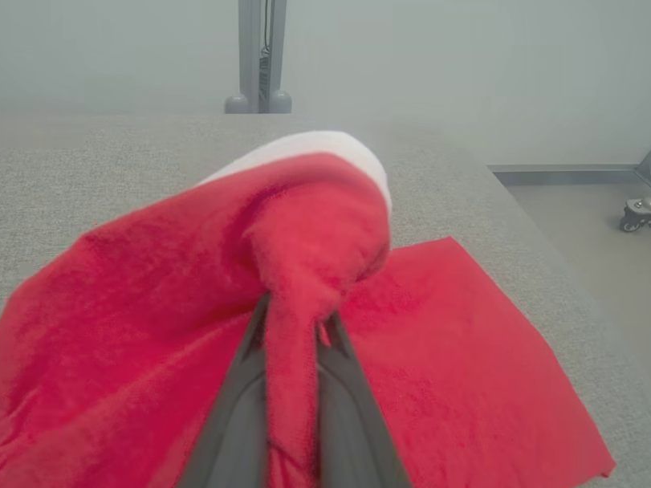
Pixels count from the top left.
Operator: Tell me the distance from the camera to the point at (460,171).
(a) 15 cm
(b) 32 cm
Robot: (b) 32 cm
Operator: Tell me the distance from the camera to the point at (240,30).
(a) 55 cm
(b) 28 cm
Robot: (a) 55 cm
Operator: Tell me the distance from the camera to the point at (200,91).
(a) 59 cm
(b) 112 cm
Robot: (a) 59 cm
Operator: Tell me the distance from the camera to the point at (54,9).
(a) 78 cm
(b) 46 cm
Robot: (b) 46 cm
